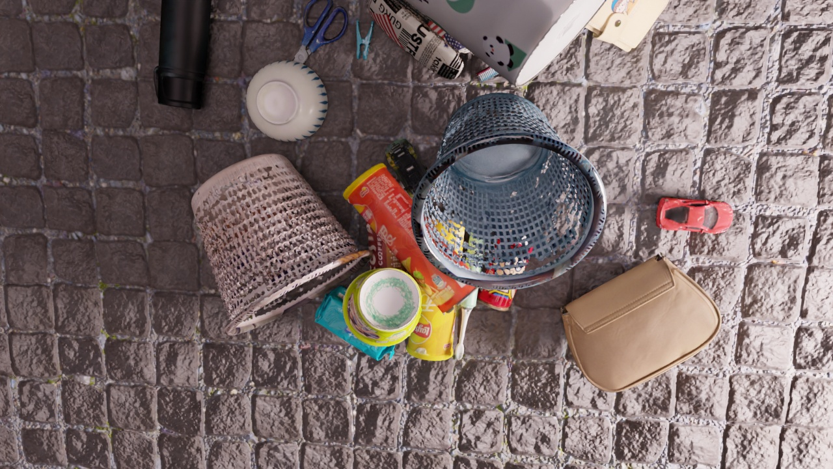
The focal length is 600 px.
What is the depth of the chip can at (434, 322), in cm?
88.6
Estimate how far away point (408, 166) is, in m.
0.857
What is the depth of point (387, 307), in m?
0.738
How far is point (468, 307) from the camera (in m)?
0.865
